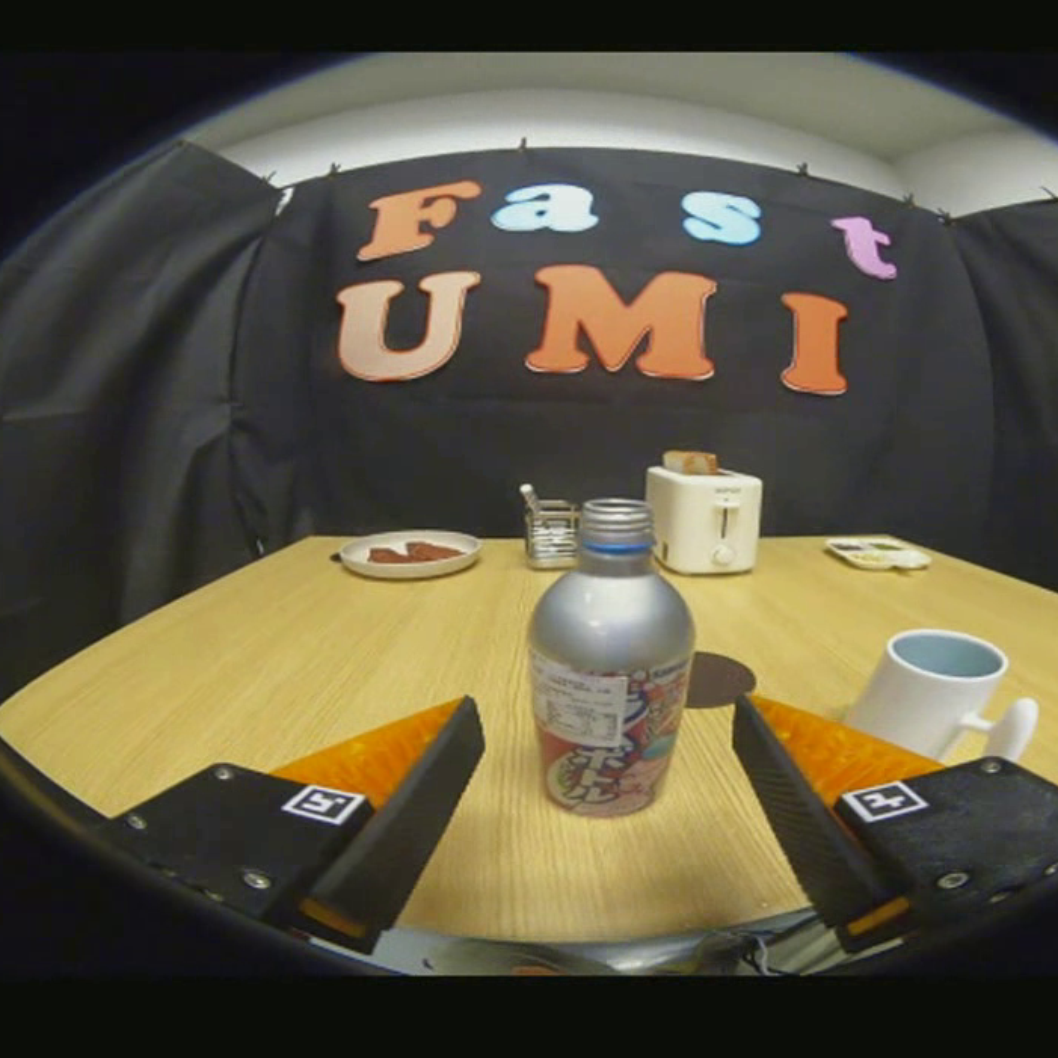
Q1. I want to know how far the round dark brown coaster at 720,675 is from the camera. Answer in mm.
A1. Around 317 mm

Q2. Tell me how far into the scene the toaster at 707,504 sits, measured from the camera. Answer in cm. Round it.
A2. Around 55 cm

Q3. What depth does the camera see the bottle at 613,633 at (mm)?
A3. Around 162 mm

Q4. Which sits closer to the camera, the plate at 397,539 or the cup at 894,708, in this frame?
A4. The cup

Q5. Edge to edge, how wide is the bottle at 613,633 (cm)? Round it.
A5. Around 6 cm

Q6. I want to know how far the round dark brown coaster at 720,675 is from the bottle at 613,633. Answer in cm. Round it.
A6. Around 19 cm

